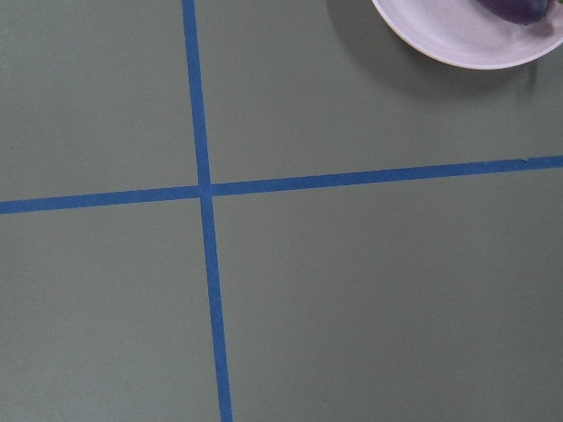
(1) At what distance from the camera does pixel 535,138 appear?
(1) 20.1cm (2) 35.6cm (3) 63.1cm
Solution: (2) 35.6cm
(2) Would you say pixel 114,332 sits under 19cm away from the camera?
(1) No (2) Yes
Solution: (1) No
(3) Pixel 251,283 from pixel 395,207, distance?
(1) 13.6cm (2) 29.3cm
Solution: (1) 13.6cm
